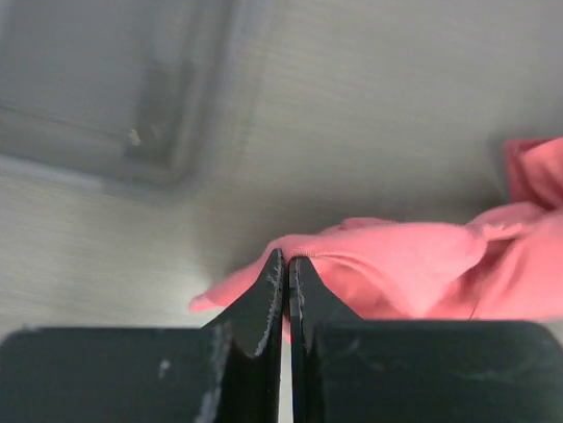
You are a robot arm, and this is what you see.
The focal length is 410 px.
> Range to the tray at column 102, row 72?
0.441 m.
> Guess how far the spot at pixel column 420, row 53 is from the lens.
0.500 m.
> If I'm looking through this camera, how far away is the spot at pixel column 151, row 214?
0.448 m.
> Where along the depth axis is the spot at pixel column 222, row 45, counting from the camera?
0.462 m.
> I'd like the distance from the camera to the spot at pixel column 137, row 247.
0.445 m.
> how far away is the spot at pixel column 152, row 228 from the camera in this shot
0.448 m.
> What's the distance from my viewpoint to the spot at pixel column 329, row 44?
0.481 m.
